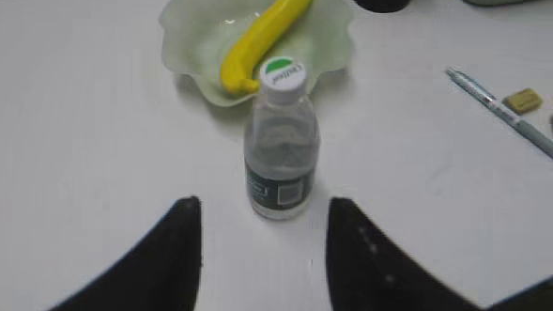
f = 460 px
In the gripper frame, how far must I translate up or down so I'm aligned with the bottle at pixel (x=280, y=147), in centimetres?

down by 6.7

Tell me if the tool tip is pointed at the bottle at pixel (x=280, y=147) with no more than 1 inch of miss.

No

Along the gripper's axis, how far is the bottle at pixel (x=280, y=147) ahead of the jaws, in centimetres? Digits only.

19.6

